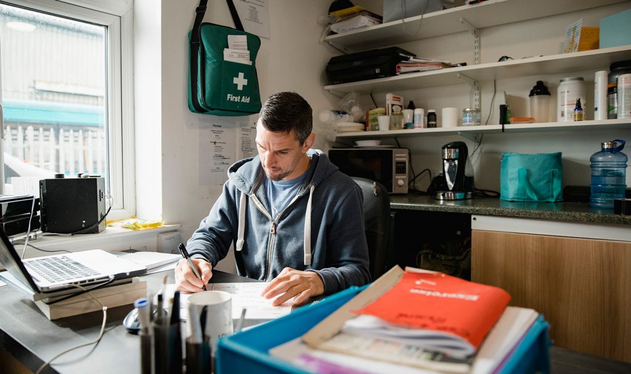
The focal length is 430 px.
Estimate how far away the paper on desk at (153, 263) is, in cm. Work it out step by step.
Endpoints: (119, 256), (179, 259)
True size ≈ 21.0 cm
Apparent size = √((179 − 119)² + (259 − 256)²) = 60 px
Distance from the camera = focal length × true size / apparent size = 430 × 21.0 / 60 = 150.5 cm
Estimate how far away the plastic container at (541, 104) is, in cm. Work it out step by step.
Endpoints: (540, 80), (540, 122)
True size ≈ 23.8 cm
Apparent size = 122 − 80 = 42 px
Distance from the camera = focal length × true size / apparent size = 430 × 23.8 / 42 = 243.7 cm
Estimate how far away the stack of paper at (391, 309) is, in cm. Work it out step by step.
Endpoints: (271, 349), (514, 349)
True size ≈ 30.6 cm
Apparent size = 514 − 271 = 243 px
Distance from the camera = focal length × true size / apparent size = 430 × 30.6 / 243 = 54.1 cm
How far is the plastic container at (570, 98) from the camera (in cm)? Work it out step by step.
Endpoints: (571, 76), (571, 121)
True size ≈ 22.7 cm
Apparent size = 121 − 76 = 45 px
Distance from the camera = focal length × true size / apparent size = 430 × 22.7 / 45 = 216.9 cm
